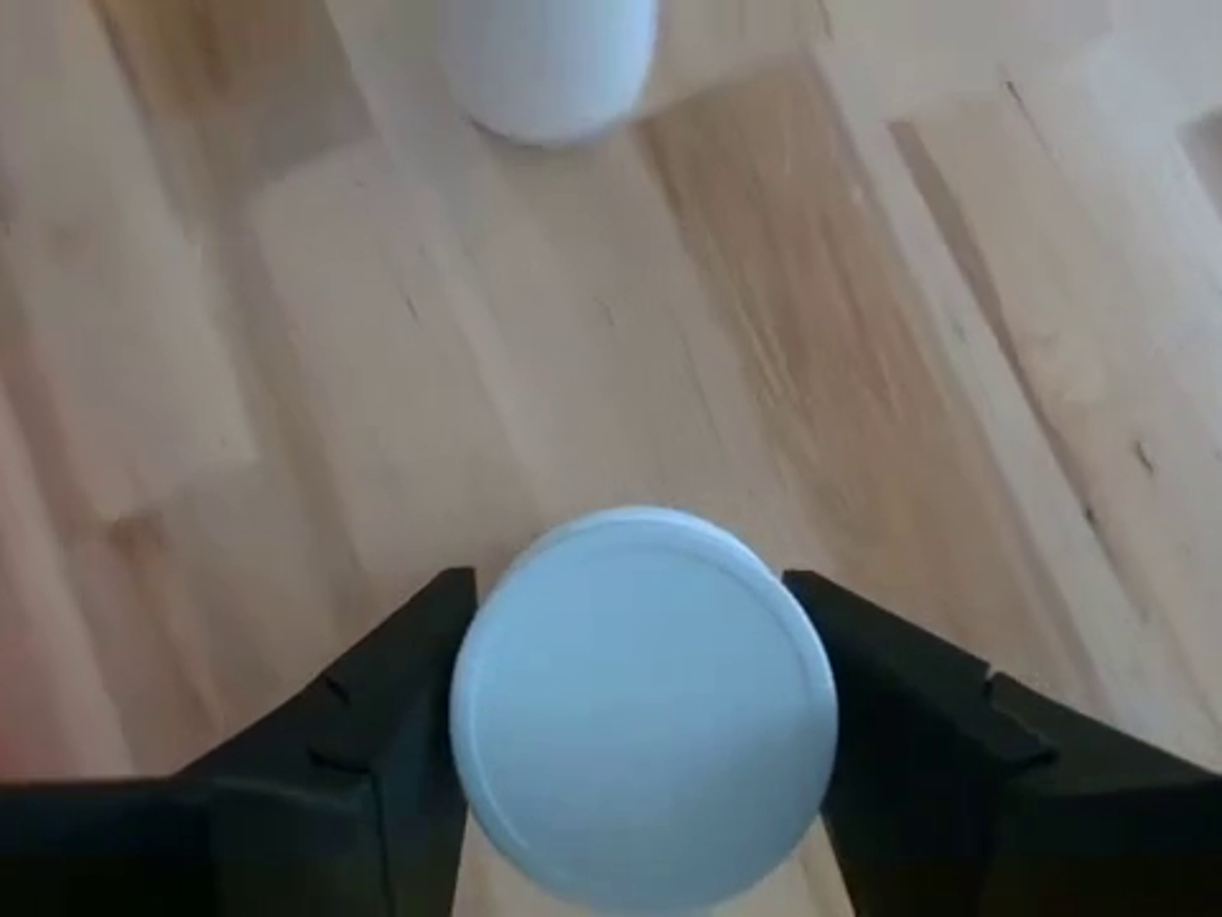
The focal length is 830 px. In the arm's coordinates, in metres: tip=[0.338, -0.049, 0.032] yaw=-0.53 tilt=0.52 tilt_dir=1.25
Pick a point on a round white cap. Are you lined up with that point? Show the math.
Round white cap: pixel (645, 706)
Where the gripper would land: (645, 598)
Gap right in the picture ≈ 0.001 m
Gap up in the picture ≈ -0.009 m
Picture right, in the arm's axes = (cos(yaw), sin(yaw)) = (cos(-0.53), sin(-0.53)) = (0.863, -0.506)
Picture up, in the arm's axes = (-sin(yaw), cos(yaw)) = (0.506, 0.863)
Move = gap right × picture right + gap up × picture up = 0.001 × (0.863, -0.506) + (-0.009) × (0.506, 0.863) = (-0.004, -0.008) m
New position = tip + move = (0.338, -0.049) + (-0.004, -0.008) = (0.334, -0.057) m
Length of the move = √((-0.004)² + (-0.008)²) = 0.009 m
Lined up (within 0.02 m)? 0.009 < 0.02, so yes
